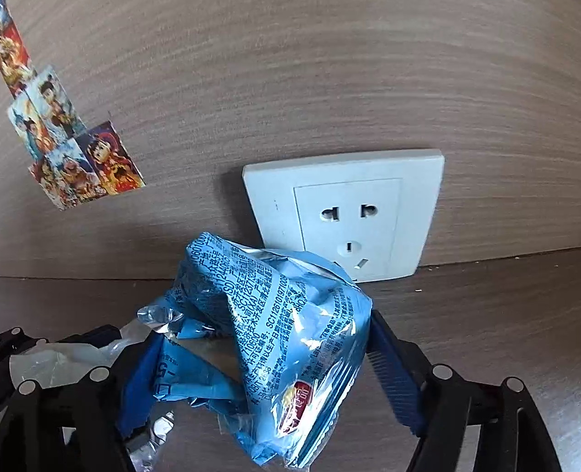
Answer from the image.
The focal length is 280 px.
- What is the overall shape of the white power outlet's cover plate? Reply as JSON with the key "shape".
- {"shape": "rectangular"}
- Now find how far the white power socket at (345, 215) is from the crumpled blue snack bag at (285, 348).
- 0.066 m.
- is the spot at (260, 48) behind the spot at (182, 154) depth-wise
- No.
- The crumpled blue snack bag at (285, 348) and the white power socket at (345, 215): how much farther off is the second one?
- 0.040 m.
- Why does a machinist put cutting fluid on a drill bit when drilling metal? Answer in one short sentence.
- It cools and lubricates the bit so it cuts better and lasts longer.
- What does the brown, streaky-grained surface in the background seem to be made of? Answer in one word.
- wood
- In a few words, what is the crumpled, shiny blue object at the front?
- a snack wrapper
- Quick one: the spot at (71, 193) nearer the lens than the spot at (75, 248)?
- Yes.
